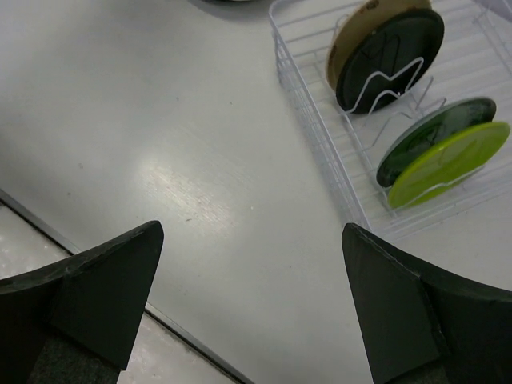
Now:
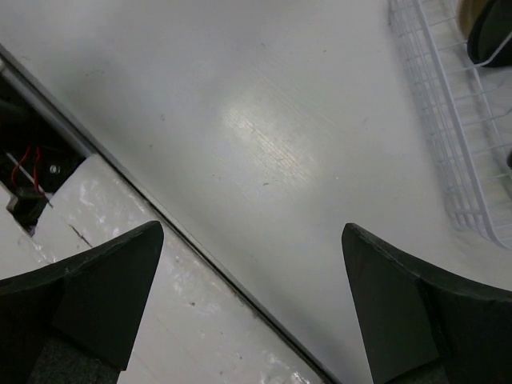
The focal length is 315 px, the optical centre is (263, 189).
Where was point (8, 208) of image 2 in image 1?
out of view
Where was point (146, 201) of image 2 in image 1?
[64, 250]
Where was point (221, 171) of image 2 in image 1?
[144, 212]
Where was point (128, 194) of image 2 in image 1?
[43, 244]
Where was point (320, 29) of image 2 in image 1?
[225, 85]
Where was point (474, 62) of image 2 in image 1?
[344, 110]
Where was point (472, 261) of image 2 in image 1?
hidden
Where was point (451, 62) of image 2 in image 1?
[329, 110]
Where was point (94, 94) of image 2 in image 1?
[0, 147]
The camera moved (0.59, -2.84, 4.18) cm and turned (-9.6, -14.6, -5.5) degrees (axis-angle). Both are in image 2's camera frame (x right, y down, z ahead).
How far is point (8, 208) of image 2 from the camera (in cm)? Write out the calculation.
In image 1: out of view, so can't triangulate
Depth by eye: about 43.4 cm
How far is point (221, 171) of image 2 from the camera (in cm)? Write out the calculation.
In image 1: (144, 212)
Lens distortion: small
Without the rotation = (144, 212) rotated by (9.6, 14.6, 5.5) degrees = (230, 152)
Disparity in y = 152 - 171 = -19 px
Pixels from centre = 152 - 189 = -37 px
Depth = (focal length * move down - pixels from centre * move ahead) / disparity = (315 * (-2.84) - (-37) * 4.18) / (-19) = (-894.6 - (-154.66)) / (-19) = -739.94 / (-19) = 38.9 cm
